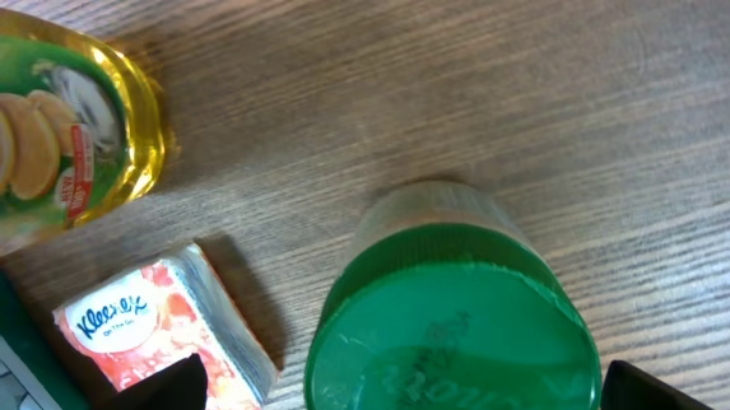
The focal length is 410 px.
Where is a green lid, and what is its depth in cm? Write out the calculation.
Position in the image: (454, 363)
Endpoints: (313, 342), (591, 339)
Apparent span = √((591 − 313)² + (342 − 339)²) = 278 px
Physical span ≈ 5.8 cm
Distance from the camera = focal length × physical span ÷ apparent span = 410 × 5.8 ÷ 278 = 8.6 cm
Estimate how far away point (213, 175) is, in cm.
16.2
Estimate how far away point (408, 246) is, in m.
0.093
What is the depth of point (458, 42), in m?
0.145
